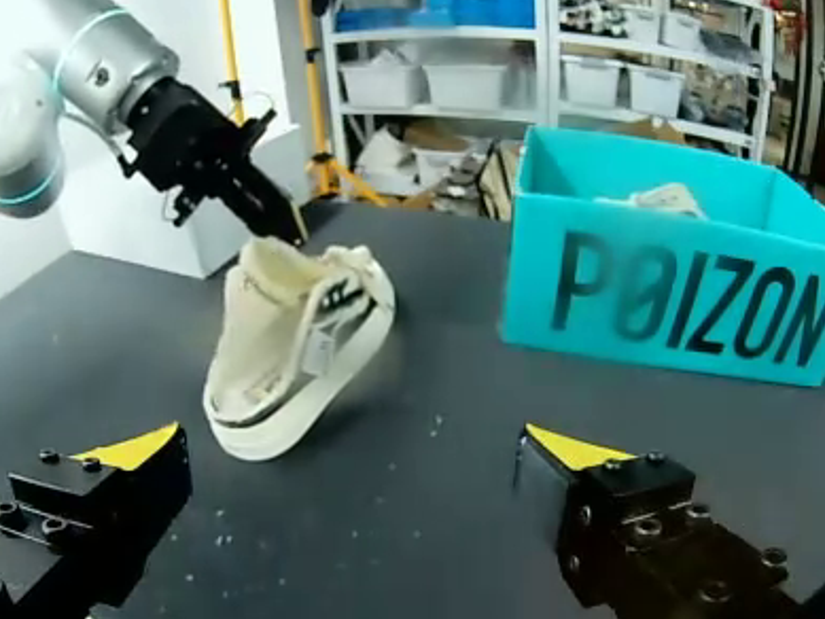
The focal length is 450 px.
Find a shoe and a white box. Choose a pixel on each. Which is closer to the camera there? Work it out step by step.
Shoe: pixel (304, 321), depth ~ 35.2 cm
White box: pixel (592, 77), depth ~ 175.6 cm
Comparison: 35.2 < 175.6
Closer to the camera: shoe
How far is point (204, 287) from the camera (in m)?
0.571
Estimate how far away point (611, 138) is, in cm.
51.7
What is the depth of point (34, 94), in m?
0.288
